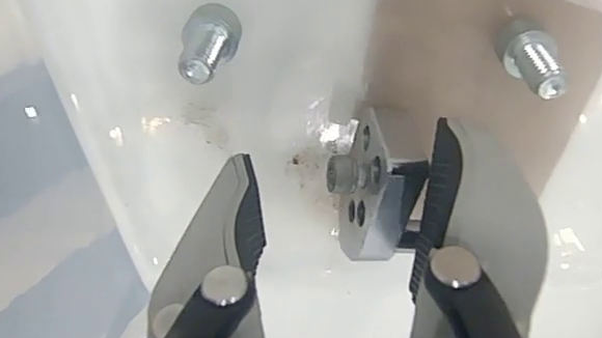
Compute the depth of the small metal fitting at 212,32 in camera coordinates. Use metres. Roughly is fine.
0.11
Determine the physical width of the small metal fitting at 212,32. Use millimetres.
13
